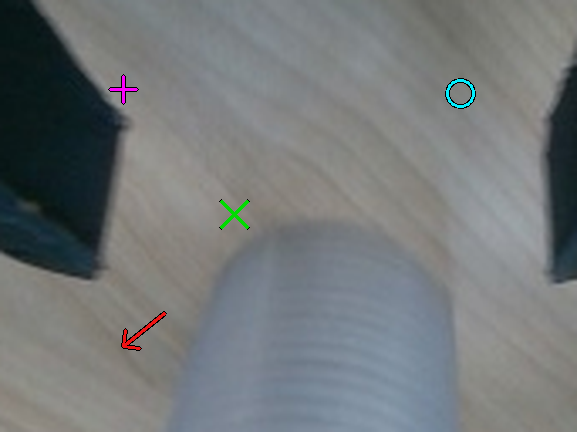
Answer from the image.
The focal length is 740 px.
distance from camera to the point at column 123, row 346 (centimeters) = 23.8
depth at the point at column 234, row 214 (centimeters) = 20.2
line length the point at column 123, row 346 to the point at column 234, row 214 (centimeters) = 6.6
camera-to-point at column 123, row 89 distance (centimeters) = 18.6
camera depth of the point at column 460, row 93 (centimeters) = 17.2
